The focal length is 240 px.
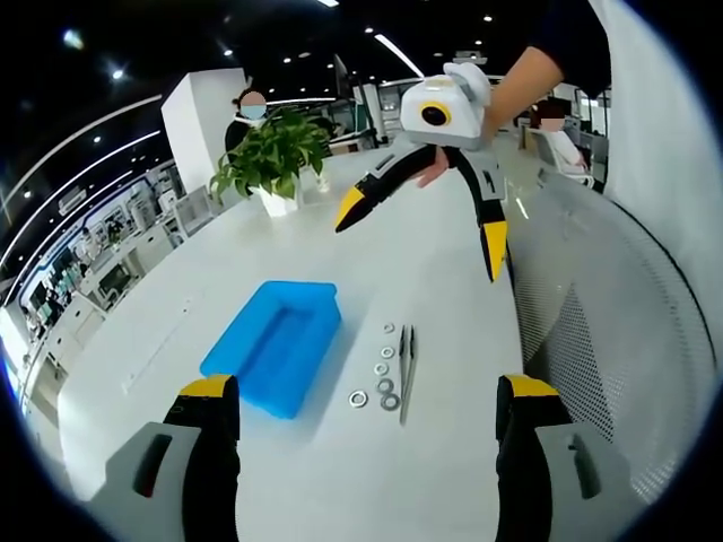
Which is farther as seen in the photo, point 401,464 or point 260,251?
point 260,251

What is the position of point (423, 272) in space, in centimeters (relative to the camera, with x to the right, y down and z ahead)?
(8.6, -0.1, 35.5)

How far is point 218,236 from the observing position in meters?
0.758

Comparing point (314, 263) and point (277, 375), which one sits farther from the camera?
point (314, 263)

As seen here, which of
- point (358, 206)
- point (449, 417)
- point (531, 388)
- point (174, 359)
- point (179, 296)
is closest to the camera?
point (531, 388)

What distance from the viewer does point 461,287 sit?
0.312m

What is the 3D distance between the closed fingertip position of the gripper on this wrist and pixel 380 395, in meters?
0.117

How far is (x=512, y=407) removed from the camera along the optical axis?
0.069 metres

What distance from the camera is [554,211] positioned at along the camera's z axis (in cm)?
23.7

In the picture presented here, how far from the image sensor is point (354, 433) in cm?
18.6

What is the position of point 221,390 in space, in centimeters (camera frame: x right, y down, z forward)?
(-6.2, 5.0, 8.0)

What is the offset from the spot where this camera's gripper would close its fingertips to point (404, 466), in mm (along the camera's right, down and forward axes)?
(29, 104, 35)

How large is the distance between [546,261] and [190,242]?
3.829 feet

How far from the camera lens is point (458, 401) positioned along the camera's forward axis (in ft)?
0.624

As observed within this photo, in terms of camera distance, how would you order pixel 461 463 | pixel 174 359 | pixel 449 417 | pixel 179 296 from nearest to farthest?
1. pixel 461 463
2. pixel 449 417
3. pixel 174 359
4. pixel 179 296

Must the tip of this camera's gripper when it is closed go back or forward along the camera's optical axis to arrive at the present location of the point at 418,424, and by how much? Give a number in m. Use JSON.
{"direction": "forward", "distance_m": 0.066}

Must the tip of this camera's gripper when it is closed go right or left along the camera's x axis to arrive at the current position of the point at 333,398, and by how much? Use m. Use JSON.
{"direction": "left", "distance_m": 0.037}

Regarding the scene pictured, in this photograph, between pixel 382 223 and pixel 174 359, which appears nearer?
pixel 174 359

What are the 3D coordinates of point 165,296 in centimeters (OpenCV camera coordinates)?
(-55.2, 6.3, 48.4)

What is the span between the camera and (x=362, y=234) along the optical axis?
0.498 meters

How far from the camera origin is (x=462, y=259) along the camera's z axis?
36.1cm

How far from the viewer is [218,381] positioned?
0.282 feet

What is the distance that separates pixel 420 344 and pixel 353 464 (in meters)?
0.148

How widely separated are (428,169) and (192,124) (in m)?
3.420

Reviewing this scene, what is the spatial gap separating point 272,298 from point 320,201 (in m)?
0.512

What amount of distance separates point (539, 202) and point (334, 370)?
353 millimetres

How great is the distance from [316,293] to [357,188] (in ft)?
0.459
